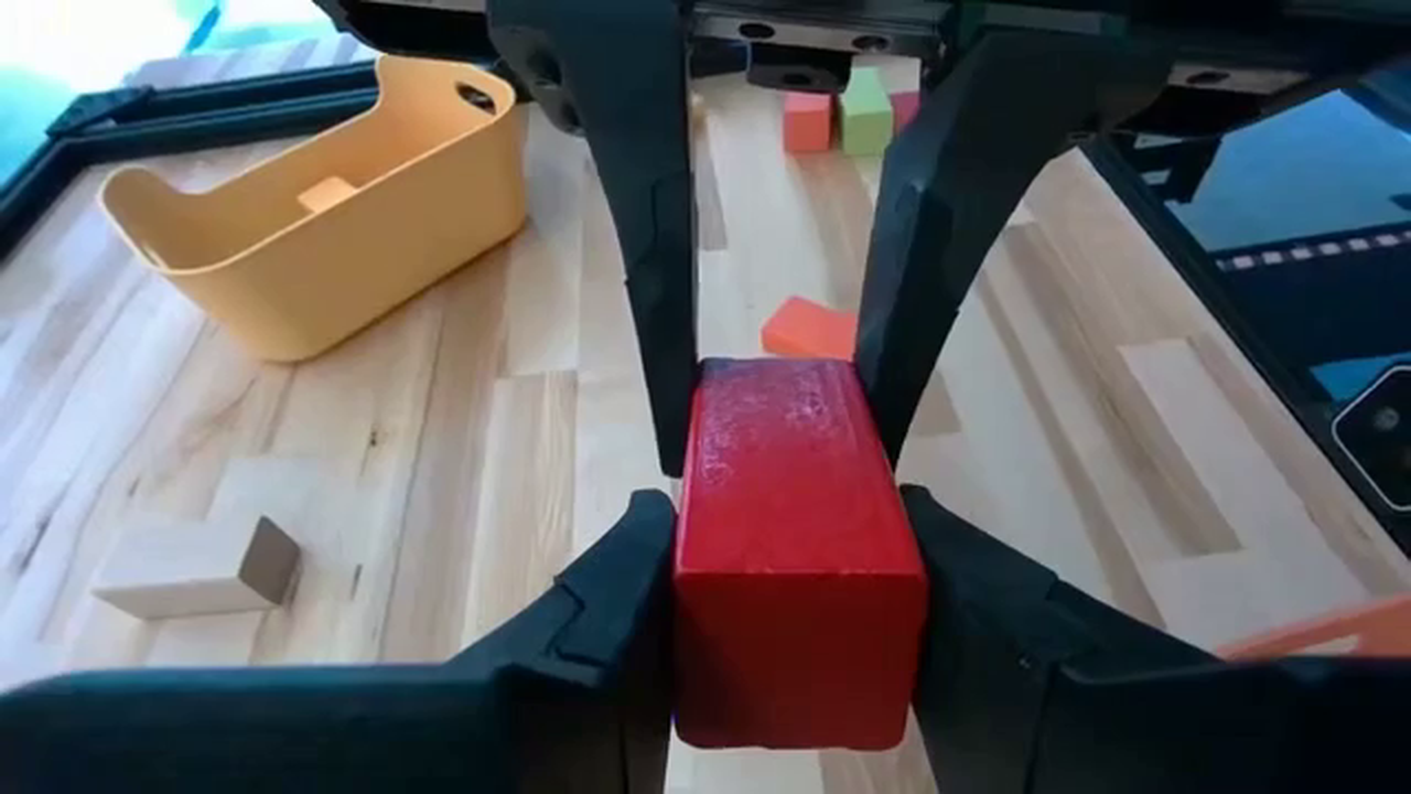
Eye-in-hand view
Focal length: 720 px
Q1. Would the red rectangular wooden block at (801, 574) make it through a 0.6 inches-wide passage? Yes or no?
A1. No.

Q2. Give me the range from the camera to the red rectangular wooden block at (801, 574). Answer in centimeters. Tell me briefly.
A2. The z-distance from the camera to the red rectangular wooden block at (801, 574) is 7.8 centimeters.

